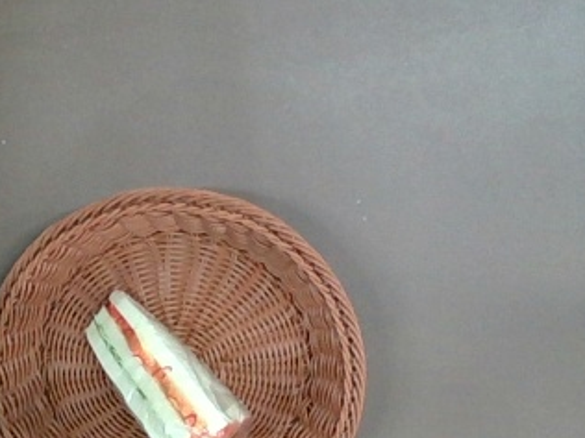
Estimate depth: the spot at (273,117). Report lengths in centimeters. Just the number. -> 57.4
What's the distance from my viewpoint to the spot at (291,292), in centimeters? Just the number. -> 57.0
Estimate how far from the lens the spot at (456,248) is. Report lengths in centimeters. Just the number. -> 59.9
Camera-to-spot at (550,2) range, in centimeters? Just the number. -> 58.8
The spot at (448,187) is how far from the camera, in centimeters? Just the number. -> 59.4
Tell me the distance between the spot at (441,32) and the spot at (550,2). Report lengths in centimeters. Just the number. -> 8.3
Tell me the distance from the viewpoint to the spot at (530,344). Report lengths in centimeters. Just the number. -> 61.4
